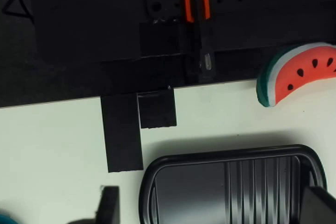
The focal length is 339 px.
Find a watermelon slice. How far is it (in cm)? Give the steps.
Location: (314, 72)
Endpoints: (292, 48), (307, 84)
Size in pixels = √((307 − 292)² + (84 − 48)²) = 39 px
Actual size ≈ 4.7 cm
Distance = focal length × actual size ÷ size in pixels = 339 × 4.7 ÷ 39 = 40.9 cm
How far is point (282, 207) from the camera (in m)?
0.490
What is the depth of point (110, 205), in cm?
13.5
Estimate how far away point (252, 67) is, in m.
0.451
